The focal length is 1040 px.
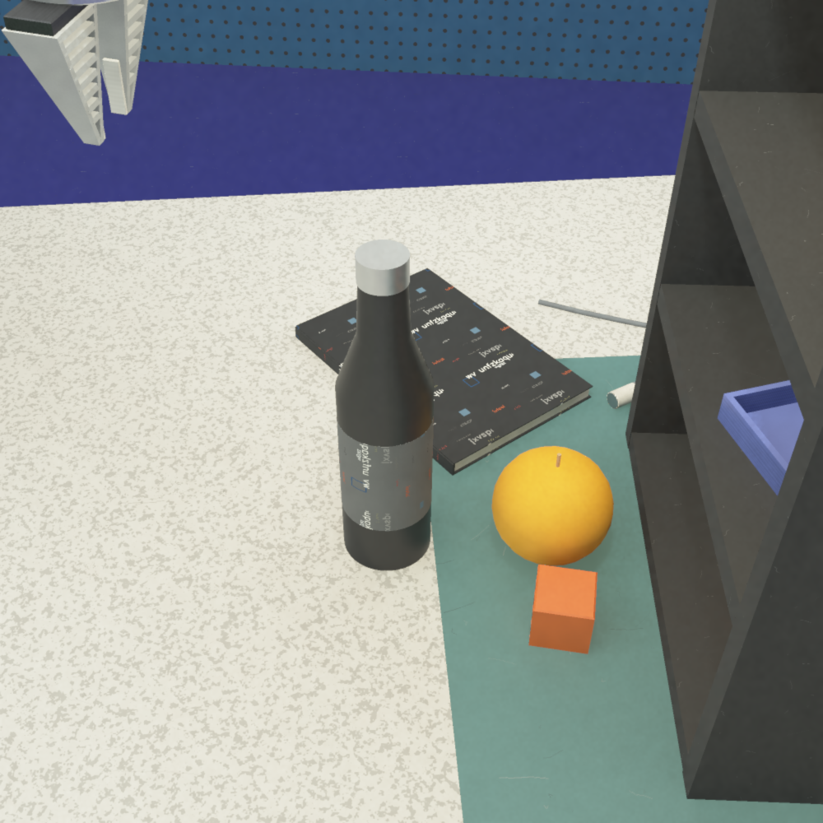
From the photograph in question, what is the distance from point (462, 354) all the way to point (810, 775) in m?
0.418

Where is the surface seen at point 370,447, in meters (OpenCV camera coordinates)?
(-0.024, 0.021, 0.619)

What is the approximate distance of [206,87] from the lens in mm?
3141

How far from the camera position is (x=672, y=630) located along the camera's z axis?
2.095 feet

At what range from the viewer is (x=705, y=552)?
2.248 ft

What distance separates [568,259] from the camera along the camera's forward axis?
976mm

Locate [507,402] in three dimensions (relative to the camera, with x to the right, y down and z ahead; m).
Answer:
(0.074, -0.007, 0.804)

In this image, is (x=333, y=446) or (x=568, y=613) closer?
(x=568, y=613)

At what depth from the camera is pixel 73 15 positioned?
0.429 m

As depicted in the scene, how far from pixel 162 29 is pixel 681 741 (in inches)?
121.83

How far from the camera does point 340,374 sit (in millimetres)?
616

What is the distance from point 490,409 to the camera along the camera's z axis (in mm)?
798

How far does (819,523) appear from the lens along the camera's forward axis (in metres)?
0.422

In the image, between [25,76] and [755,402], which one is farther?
[25,76]

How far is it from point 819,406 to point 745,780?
0.263m

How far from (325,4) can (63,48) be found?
289.5 cm

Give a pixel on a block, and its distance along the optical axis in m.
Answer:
(563, 609), 0.625 m

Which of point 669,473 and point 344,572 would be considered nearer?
point 344,572
